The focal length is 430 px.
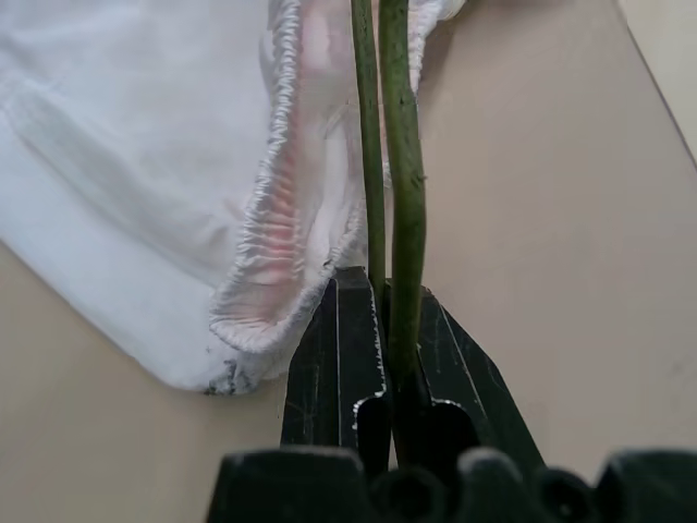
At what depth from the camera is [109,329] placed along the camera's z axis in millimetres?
140

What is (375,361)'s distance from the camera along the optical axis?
0.206 feet

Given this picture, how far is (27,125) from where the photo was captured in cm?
15.4

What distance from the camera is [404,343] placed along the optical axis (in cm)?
6.5

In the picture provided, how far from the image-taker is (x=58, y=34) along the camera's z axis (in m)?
0.168

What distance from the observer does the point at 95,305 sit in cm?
14.1

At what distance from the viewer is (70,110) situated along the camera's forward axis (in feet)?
0.524

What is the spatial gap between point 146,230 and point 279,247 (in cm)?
7.0

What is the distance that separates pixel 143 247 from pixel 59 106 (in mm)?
65

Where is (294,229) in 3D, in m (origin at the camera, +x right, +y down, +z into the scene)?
(-0.013, -0.008, 0.117)

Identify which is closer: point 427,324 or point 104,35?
point 427,324

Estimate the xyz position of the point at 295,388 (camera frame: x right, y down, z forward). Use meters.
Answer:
(-0.007, 0.018, 0.061)

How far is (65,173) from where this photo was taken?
0.152m

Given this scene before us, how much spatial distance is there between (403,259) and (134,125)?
144 millimetres

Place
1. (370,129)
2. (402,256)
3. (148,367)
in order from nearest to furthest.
1. (402,256)
2. (370,129)
3. (148,367)

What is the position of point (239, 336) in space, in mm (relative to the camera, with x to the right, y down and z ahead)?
(-25, 19, 106)

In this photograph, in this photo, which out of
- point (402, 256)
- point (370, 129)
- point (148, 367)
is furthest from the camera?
point (148, 367)

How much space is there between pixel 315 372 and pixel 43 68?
174 millimetres

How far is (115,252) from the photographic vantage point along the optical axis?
0.148m

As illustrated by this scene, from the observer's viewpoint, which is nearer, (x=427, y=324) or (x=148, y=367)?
(x=427, y=324)

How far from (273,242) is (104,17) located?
142 mm

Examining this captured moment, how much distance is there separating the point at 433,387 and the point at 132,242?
12.7cm

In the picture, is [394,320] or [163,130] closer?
[394,320]
